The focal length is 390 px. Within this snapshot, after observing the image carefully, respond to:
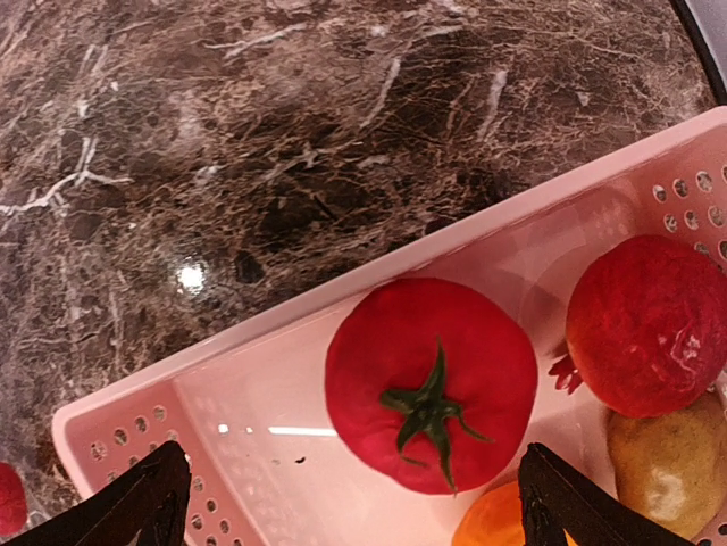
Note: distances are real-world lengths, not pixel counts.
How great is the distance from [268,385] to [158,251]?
0.095m

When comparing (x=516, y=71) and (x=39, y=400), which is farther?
(x=39, y=400)

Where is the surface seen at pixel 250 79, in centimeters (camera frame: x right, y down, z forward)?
(-5.4, -10.3, 18.5)

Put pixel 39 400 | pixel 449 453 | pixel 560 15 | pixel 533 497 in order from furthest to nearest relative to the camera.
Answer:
1. pixel 39 400
2. pixel 560 15
3. pixel 449 453
4. pixel 533 497

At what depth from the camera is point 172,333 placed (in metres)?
0.199

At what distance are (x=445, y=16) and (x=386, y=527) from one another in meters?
0.276

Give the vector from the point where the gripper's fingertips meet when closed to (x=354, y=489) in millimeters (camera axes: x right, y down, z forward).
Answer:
(1, 62, 91)

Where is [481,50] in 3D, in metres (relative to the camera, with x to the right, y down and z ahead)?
(0.065, -0.113, 0.167)

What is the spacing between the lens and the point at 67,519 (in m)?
0.051

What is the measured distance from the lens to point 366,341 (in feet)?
0.408

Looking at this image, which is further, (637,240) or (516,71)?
(516,71)

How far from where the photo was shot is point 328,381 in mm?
131

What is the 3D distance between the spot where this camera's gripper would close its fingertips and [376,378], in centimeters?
3.4

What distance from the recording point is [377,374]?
120 mm

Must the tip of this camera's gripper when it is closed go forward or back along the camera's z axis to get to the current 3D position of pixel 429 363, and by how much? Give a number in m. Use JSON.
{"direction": "forward", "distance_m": 0.022}

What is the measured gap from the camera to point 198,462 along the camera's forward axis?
0.185 meters

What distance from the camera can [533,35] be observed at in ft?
0.533

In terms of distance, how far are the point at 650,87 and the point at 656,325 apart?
0.476 ft

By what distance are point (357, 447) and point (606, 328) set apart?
98 mm

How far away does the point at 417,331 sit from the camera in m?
0.119

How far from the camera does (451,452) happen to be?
0.369 feet

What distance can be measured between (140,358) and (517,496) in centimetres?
21.3

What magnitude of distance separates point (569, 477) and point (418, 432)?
5.2 cm

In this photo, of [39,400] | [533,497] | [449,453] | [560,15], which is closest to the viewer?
[533,497]

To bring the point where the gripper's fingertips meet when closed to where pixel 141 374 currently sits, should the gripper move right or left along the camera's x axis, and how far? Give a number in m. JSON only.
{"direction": "left", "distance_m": 0.068}

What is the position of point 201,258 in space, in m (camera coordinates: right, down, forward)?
(-0.079, -0.008, 0.193)

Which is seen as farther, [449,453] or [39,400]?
[39,400]
